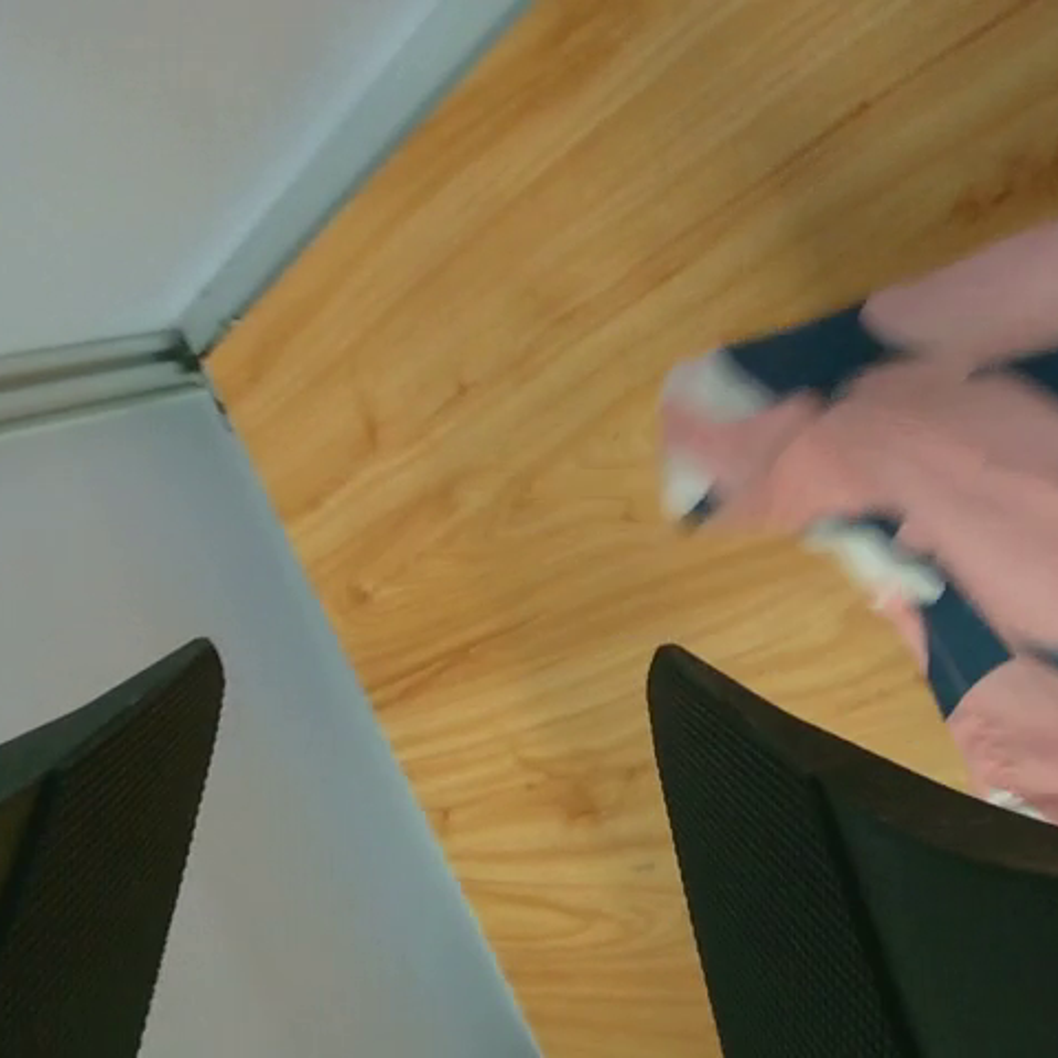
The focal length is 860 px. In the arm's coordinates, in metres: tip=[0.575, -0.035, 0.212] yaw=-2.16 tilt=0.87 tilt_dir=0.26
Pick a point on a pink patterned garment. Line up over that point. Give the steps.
Pink patterned garment: at (957, 369)
Where the gripper would land: (806, 467)
Error right in the image: about 0.040 m
Error up in the image: about 0.036 m
Image right, in the arm's axes = (cos(yaw), sin(yaw)) = (cos(-2.16), sin(-2.16)) = (-0.556, -0.831)
Image up, in the arm's axes = (-sin(yaw), cos(yaw)) = (0.831, -0.556)
Move = error right * image right + error up * image up = 0.040 * (-0.556, -0.831) + 0.036 * (0.831, -0.556) = (0.008, -0.053) m
Goal = tip + move = (0.575, -0.035) + (0.008, -0.053) = (0.583, -0.088) m
Distance to move = sqrt(0.008^2 + (-0.053)^2) = 0.054 m
Lined up already (within 0.02 m)? 0.054 >= 0.02, so no
